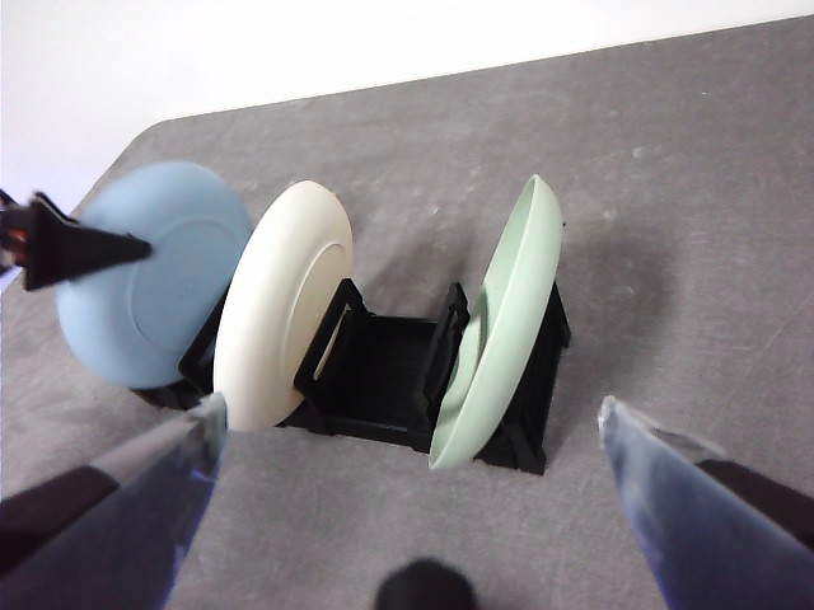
**To drag the cream plate @ x=279, y=305 away from the centre of the photo, which way should it be pulled, right or left?**
Left

**Scanning sideways across the image, starting from which edge, left or right, would the blue plate @ x=154, y=273 turn up sooner?**
Left

